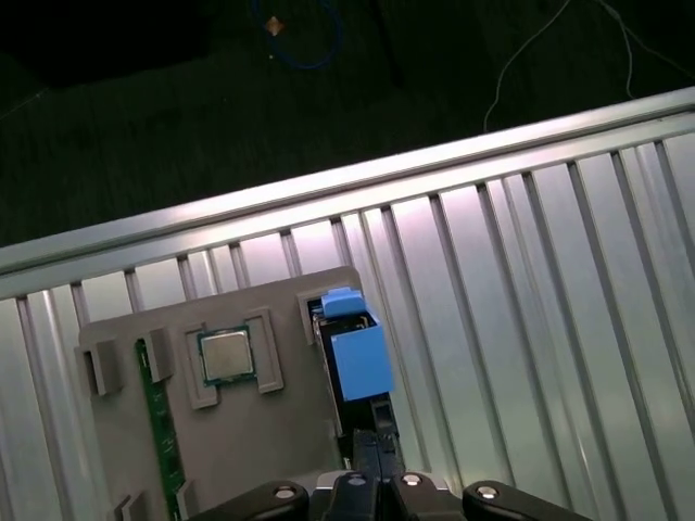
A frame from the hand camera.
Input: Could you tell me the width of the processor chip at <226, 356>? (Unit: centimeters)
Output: The processor chip at <226, 356> is roughly 3.4 cm across.
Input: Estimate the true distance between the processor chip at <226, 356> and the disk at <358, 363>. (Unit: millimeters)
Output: The distance separating the processor chip at <226, 356> and the disk at <358, 363> is roughly 159 mm.
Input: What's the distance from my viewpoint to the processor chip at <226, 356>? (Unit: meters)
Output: The estimated depth of the processor chip at <226, 356> from the camera is 0.296 m.
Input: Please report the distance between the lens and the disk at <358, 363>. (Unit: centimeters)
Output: The range from the camera to the disk at <358, 363> is 16.7 cm.
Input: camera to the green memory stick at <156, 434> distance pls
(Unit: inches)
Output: Measured from the camera, the green memory stick at <156, 434> is 11.0 in away.
